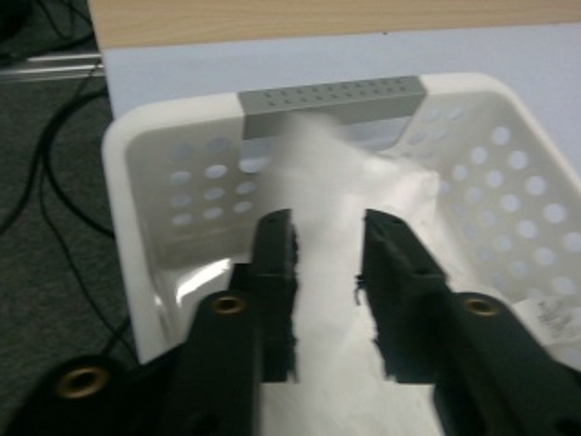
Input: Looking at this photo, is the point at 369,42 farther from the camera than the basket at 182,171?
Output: yes
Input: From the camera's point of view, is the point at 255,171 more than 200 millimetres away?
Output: no
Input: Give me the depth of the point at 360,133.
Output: 176 millimetres
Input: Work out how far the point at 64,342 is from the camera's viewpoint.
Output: 783 millimetres
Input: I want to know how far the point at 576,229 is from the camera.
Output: 161 millimetres
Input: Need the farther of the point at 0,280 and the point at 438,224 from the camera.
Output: the point at 0,280
